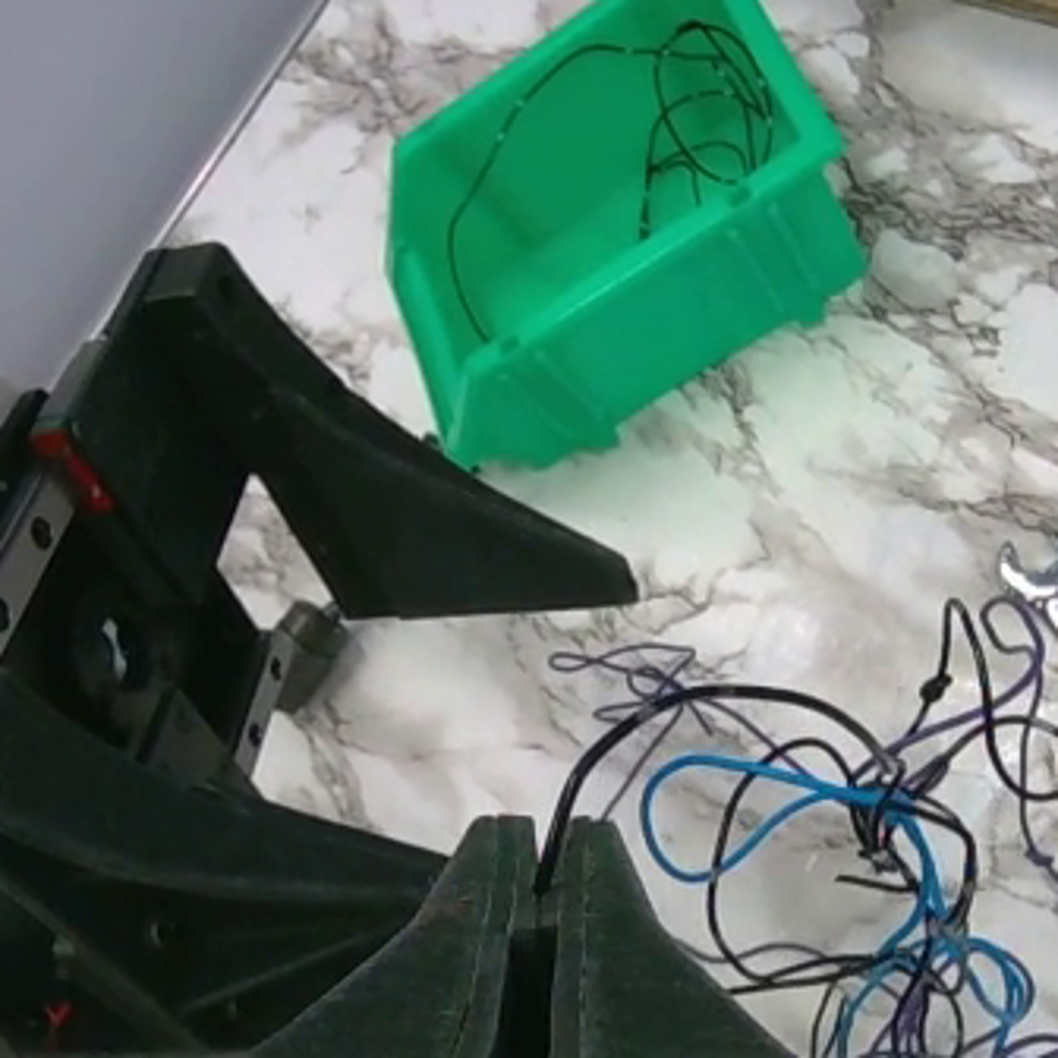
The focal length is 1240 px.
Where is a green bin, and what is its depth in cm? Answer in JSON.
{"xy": [618, 209], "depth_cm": 50.9}
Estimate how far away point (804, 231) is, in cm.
41.3
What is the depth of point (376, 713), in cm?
50.0
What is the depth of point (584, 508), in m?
0.48
